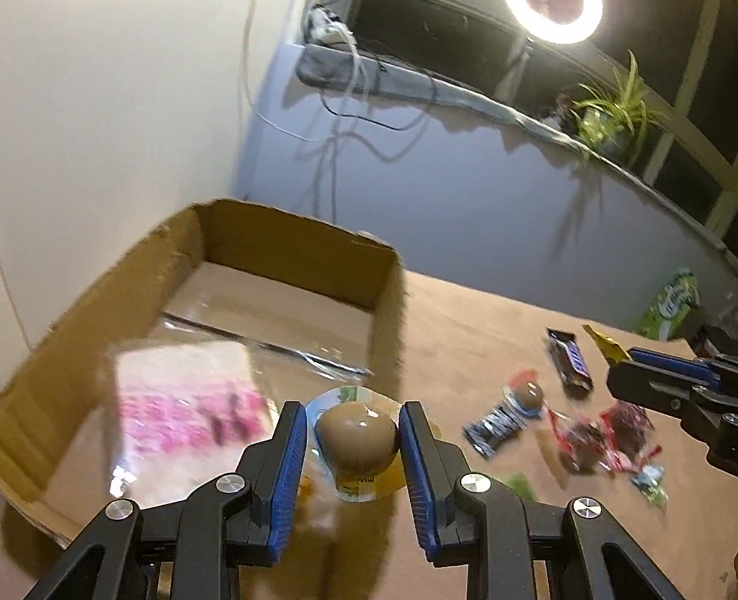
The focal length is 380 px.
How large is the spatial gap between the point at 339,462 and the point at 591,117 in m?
0.836

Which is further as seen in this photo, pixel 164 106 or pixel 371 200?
pixel 371 200

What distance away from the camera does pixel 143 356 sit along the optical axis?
0.561 ft

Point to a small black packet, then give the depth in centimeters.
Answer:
(498, 423), 24.9 centimeters

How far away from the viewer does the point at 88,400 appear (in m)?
0.163

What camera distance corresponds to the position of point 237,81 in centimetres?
42.8

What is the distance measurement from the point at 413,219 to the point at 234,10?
0.543 meters

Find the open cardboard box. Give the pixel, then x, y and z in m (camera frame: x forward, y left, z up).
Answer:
(299, 249), at (0.294, 0.055, 0.041)

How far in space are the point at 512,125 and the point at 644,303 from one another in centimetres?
67.5

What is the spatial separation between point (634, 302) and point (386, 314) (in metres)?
0.979

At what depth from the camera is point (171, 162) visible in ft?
1.069

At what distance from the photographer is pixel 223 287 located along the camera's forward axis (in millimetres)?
279

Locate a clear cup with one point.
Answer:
(355,440)

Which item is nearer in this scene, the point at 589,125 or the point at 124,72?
the point at 124,72

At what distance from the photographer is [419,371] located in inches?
11.04

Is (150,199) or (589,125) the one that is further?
(589,125)

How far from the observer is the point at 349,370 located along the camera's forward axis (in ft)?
0.829

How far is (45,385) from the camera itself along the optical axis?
0.418 ft

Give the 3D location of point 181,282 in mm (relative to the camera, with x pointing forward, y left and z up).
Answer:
(265, 145, 15)

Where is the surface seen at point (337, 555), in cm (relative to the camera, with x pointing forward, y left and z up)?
(15.0, 1.4, -12.2)
